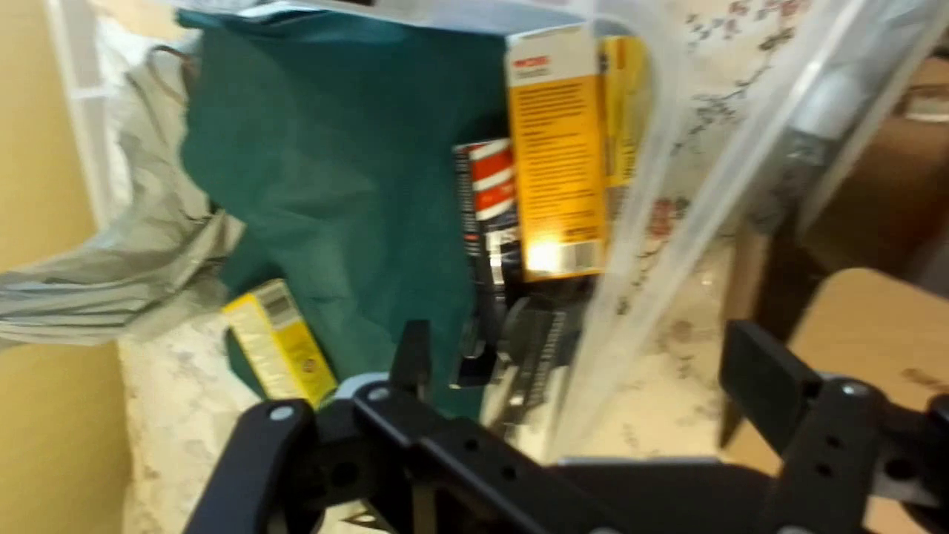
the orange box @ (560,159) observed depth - 30 cm.
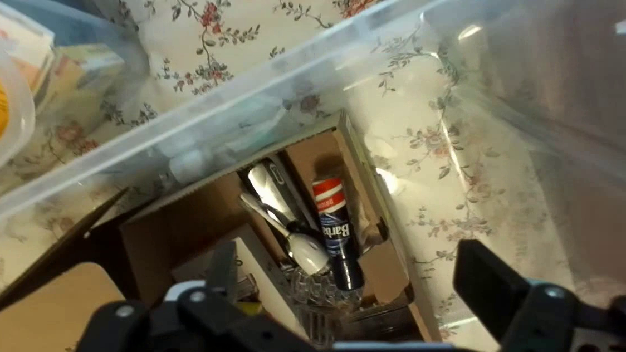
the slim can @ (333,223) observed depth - 43 cm.
